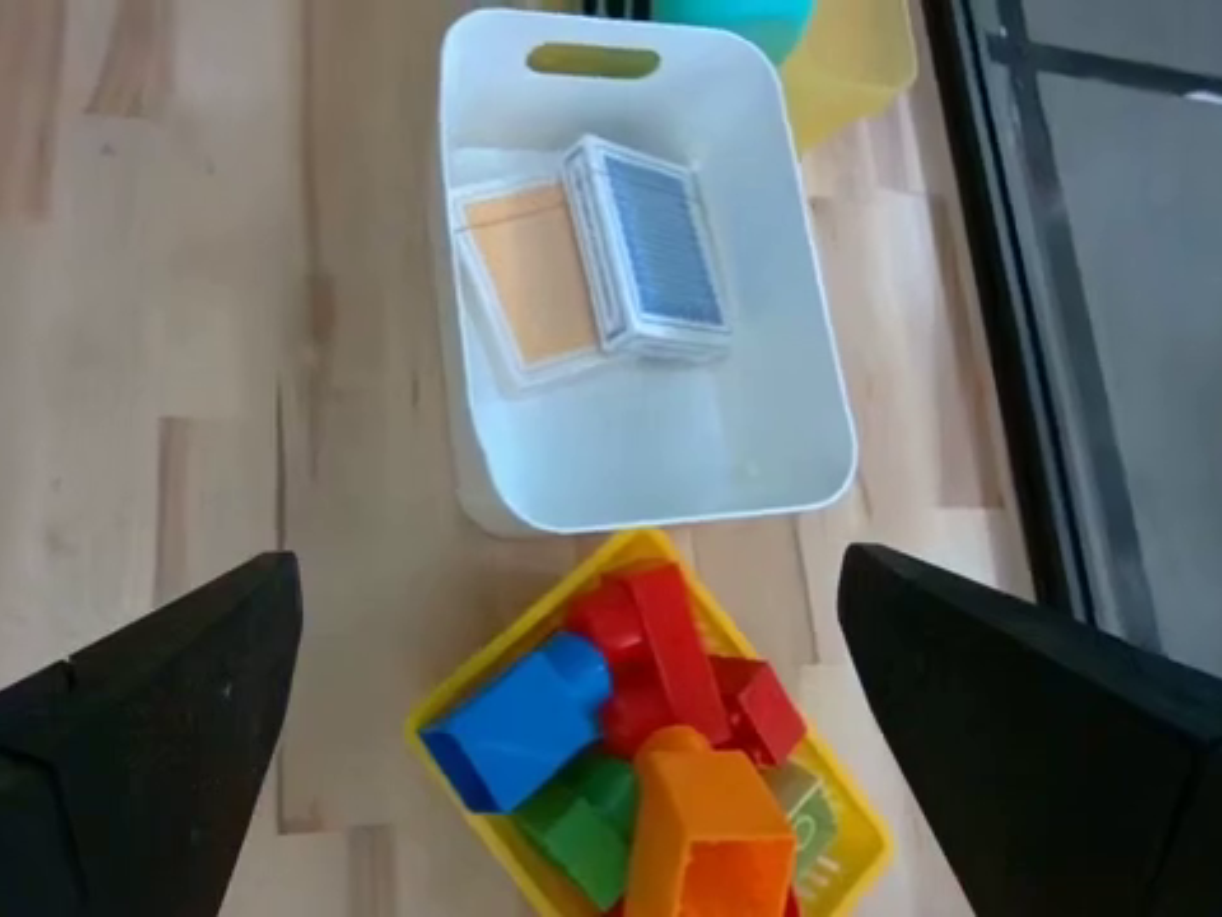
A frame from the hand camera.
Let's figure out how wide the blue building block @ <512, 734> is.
3.2 cm
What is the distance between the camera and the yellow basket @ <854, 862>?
29.6 cm
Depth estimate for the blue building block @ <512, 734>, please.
23.9 cm
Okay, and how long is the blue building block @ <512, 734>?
5.9 cm
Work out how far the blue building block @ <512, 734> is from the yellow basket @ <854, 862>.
15.0 cm
